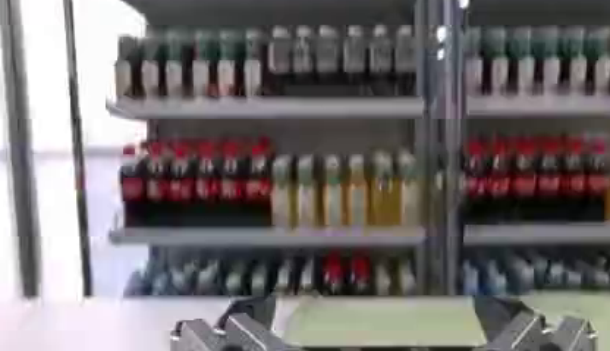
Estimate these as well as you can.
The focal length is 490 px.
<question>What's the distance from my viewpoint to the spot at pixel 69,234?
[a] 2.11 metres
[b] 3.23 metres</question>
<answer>a</answer>
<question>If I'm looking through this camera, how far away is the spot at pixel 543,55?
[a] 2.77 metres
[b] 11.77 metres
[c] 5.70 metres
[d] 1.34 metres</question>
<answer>d</answer>
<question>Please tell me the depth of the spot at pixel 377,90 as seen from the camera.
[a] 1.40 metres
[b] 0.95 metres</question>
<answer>a</answer>
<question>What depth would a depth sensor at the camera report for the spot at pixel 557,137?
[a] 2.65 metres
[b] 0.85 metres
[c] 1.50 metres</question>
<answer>c</answer>
